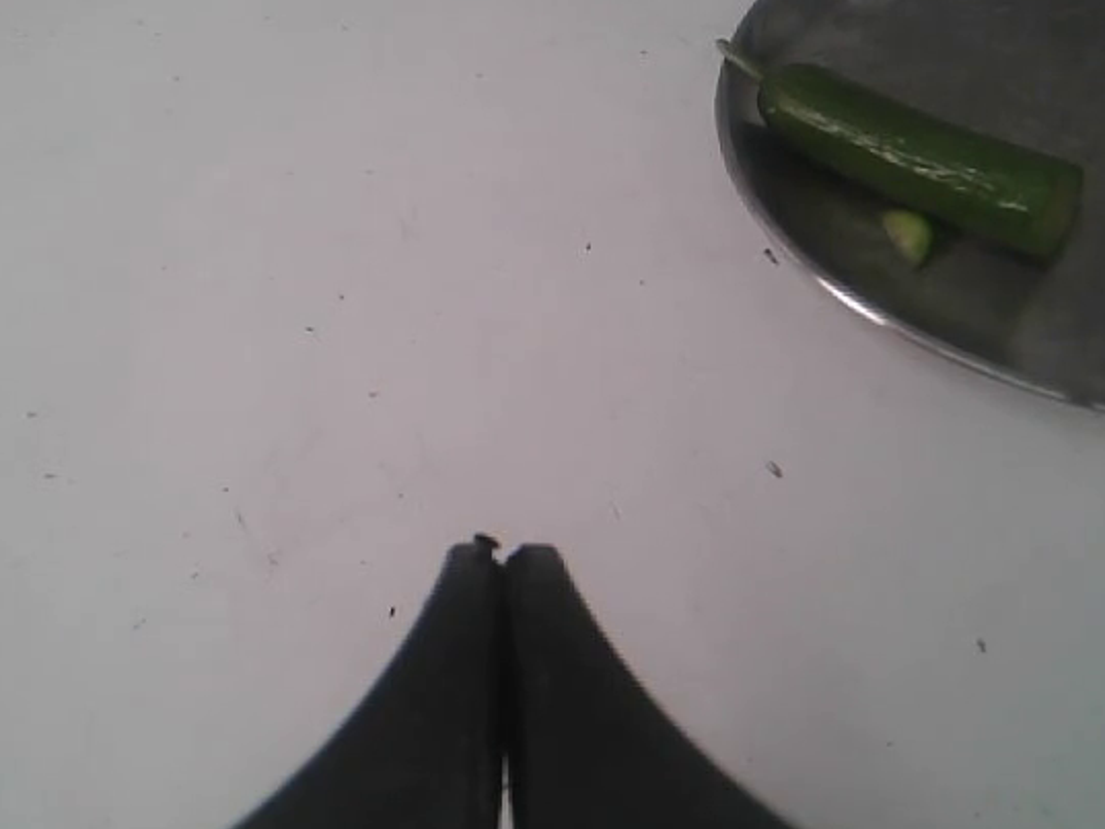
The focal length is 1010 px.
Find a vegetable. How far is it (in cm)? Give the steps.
Location: (914, 157)
Endpoints: (758, 99), (1076, 220)
Apparent size = √((1076 - 758)² + (220 - 99)²) = 340 px
True size ≈ 9.5 cm
Distance from the camera = focal length × true size / apparent size = 1010 × 9.5 / 340 = 28.2 cm
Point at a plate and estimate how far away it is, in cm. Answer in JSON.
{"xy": [1048, 44], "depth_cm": 33.8}
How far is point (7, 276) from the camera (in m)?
0.348
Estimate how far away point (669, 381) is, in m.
0.270
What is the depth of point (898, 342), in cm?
26.6
